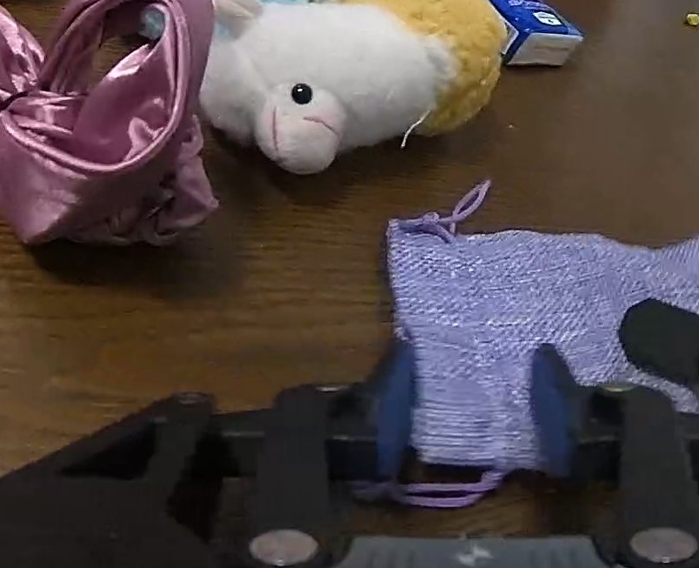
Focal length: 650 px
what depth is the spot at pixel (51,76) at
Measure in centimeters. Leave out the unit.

15.3

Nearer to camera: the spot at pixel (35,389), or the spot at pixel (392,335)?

spot at pixel (35,389)

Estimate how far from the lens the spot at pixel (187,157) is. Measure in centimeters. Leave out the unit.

16.1

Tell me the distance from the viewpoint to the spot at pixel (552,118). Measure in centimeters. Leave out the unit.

31.2

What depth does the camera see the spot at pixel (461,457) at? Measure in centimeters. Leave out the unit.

15.8

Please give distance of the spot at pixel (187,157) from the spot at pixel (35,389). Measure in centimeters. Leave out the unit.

7.0

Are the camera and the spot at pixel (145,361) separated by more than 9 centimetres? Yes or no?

yes

